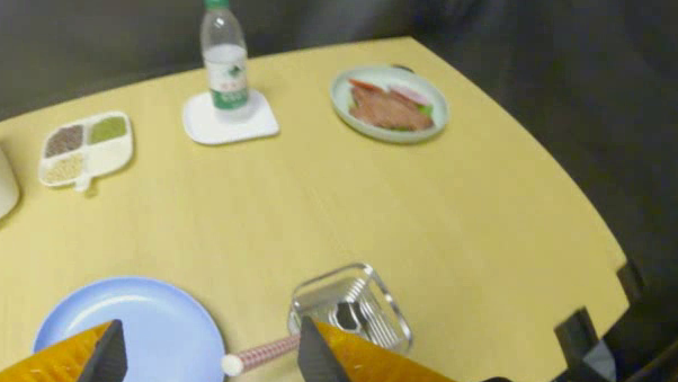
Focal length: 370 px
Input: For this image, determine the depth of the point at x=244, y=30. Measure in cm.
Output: About 67.7 cm.
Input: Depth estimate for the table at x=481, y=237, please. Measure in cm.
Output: Looks like 44.4 cm.
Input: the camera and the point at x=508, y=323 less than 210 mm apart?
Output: no
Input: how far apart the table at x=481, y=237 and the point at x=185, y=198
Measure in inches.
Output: About 15.1 in, straight-line.
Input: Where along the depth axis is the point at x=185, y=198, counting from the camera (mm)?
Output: Roughly 444 mm.
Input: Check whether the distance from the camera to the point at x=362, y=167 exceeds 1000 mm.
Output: no
